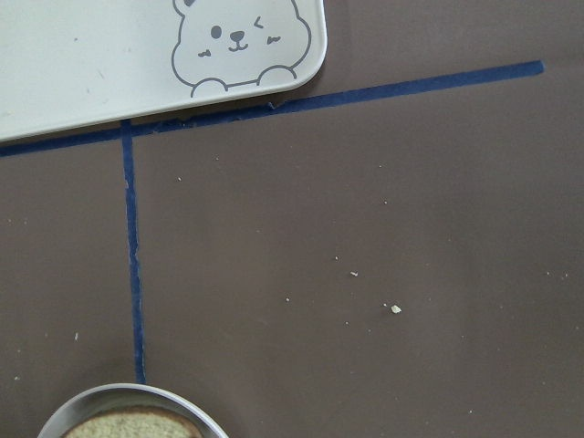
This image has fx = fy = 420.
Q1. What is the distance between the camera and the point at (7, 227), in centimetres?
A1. 38.5 centimetres

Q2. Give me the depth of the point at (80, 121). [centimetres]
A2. 36.0 centimetres

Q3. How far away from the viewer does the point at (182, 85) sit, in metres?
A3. 0.349 metres

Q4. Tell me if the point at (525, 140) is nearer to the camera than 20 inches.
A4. yes

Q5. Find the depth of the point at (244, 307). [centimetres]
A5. 33.4 centimetres

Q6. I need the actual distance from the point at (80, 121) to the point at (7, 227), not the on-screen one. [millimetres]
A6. 123 millimetres

